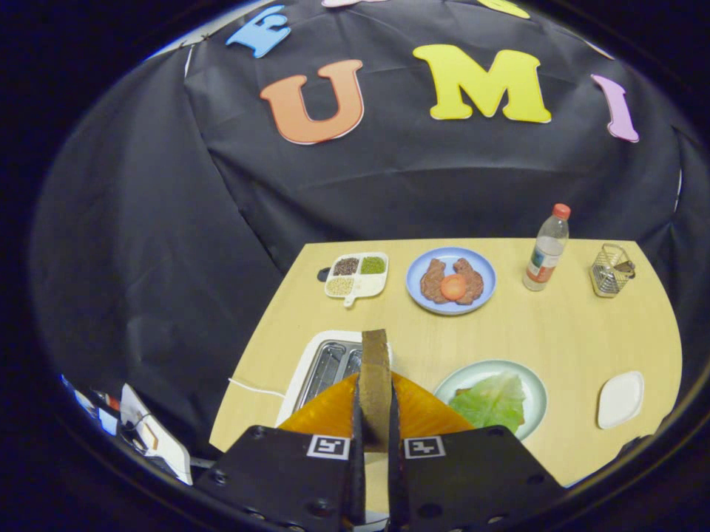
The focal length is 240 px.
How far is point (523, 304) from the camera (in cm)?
45.6
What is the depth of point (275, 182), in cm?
67.6
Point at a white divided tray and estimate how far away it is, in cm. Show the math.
Location: (368, 283)
Edge pixels: (327, 279), (385, 279)
Size in pixels = 385 - 327 = 58 px
True size ≈ 15.0 cm
Depth = focal length * true size / size in pixels = 240 * 15.0 / 58 = 62.1 cm
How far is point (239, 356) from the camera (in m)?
0.794
